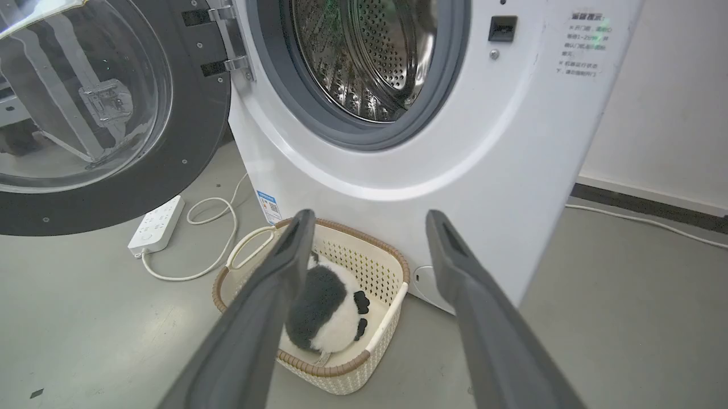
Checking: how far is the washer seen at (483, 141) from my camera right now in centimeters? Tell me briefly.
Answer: 31.4 cm, roughly.
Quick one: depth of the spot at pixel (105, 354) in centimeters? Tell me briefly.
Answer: I'd say 53.6 cm.
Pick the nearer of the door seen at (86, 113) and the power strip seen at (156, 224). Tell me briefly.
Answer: The door, by the look of it.
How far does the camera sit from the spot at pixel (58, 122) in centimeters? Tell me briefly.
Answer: Approximately 35.5 cm.
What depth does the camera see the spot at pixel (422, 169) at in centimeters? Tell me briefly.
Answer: It's roughly 38.9 cm from the lens.
